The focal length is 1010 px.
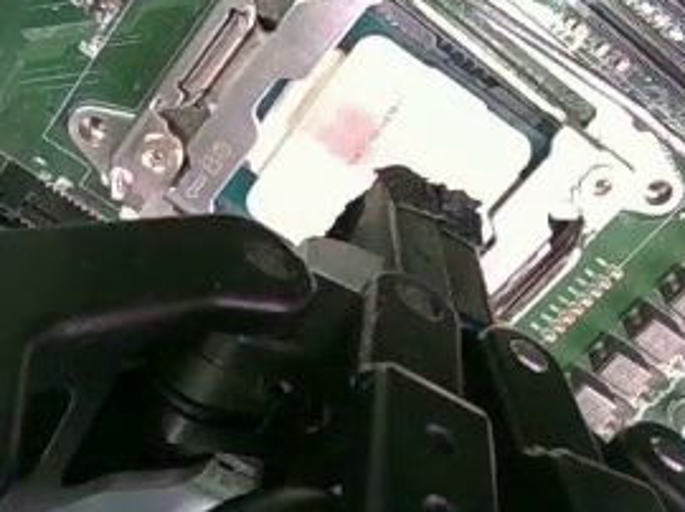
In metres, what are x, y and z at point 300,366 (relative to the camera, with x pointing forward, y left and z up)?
(0.111, 0.005, -0.012)

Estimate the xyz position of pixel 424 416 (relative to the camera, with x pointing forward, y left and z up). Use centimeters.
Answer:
(9.3, -0.8, -1.5)

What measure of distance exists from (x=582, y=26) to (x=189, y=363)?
4.27 inches

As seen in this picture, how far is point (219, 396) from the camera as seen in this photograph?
0.107 metres

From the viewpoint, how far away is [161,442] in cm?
10.5

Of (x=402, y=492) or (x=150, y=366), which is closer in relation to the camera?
(x=402, y=492)

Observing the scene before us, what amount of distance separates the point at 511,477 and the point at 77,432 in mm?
45

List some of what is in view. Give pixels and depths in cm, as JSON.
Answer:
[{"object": "cpu", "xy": [384, 122], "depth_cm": 18.2}]

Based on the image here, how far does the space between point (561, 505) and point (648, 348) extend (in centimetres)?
11.9

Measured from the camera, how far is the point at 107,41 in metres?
0.184

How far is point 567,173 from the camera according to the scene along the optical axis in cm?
18.7

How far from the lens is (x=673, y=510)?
0.355 ft

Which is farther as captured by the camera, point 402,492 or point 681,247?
point 681,247

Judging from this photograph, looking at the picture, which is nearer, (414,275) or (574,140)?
(414,275)

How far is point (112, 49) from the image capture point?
18.4 cm

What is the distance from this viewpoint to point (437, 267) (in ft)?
0.449

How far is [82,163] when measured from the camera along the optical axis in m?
0.195

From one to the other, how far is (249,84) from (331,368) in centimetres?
8.2
